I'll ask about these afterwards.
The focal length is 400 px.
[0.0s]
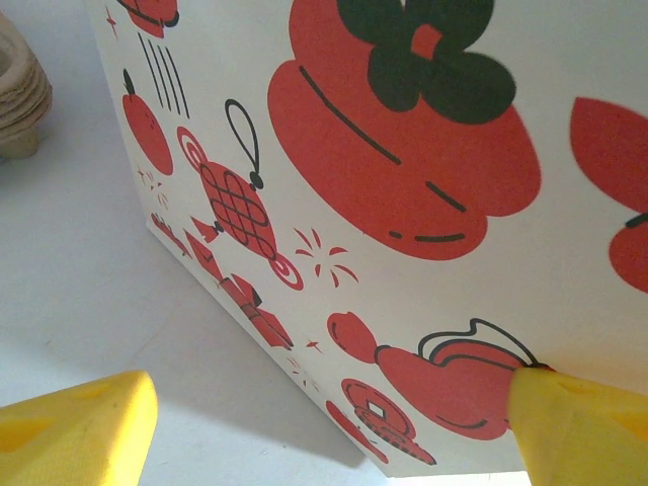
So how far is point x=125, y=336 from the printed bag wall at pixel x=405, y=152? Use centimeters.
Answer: Approx. 20.1 cm.
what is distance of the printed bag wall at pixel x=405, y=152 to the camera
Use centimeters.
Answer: Approx. 8.5 cm.
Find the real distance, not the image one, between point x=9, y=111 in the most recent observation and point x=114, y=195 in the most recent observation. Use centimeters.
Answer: Approx. 7.1 cm.
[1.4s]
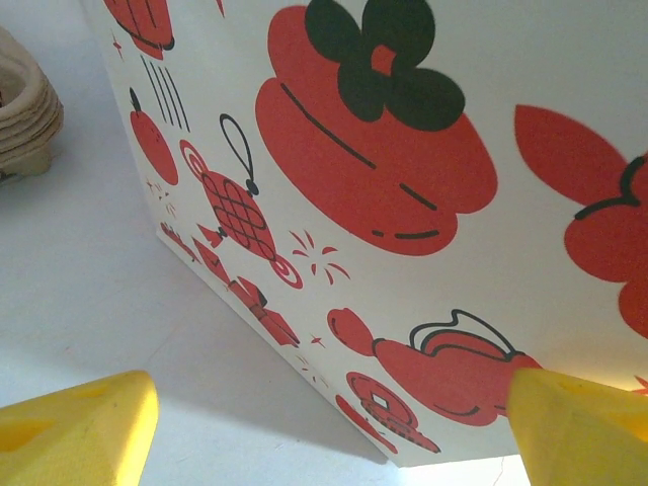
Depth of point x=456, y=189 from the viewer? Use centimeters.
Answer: Approx. 8.1 cm.
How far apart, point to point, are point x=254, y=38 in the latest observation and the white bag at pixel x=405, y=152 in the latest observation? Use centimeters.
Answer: Approx. 4.6 cm.
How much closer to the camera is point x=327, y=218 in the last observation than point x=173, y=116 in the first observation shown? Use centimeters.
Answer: 3.0 cm.
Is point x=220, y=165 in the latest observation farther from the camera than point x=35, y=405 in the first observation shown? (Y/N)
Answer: Y.
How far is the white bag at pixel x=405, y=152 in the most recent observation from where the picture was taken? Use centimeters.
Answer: Approx. 8.4 cm.
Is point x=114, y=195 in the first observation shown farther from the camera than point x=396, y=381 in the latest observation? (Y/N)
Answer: Y.
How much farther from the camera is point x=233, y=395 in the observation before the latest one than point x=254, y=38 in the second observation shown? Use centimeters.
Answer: 12.6 cm.
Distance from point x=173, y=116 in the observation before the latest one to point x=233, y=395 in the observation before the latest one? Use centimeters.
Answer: Approx. 15.0 cm.
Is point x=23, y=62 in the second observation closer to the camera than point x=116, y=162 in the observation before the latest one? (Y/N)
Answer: Y.
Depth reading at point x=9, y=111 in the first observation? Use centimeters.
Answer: Approx. 21.4 cm.
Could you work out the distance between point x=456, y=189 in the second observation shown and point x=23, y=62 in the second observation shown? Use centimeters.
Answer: Approx. 27.3 cm.
